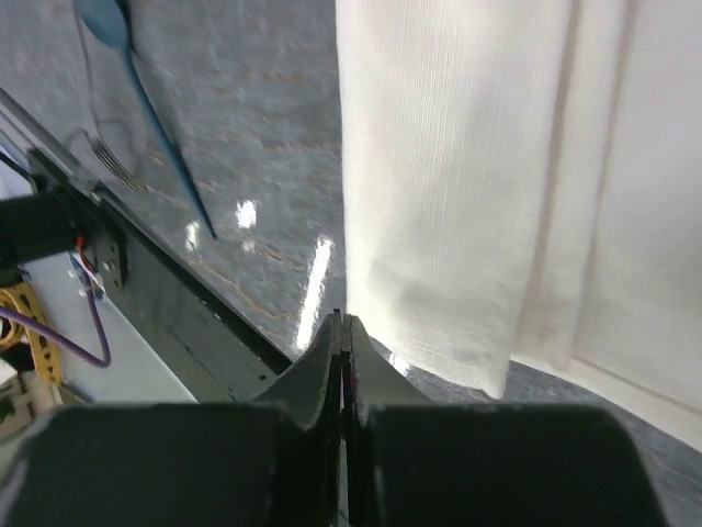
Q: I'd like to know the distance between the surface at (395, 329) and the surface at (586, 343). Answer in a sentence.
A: The estimated distance from the surface at (586, 343) to the surface at (395, 329) is 7.4 cm.
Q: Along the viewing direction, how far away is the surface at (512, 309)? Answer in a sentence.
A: The distance from the camera to the surface at (512, 309) comes out to 15.3 cm.
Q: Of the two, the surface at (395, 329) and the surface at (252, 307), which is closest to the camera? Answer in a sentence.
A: Of the surface at (395, 329) and the surface at (252, 307), nearest the camera position is the surface at (395, 329).
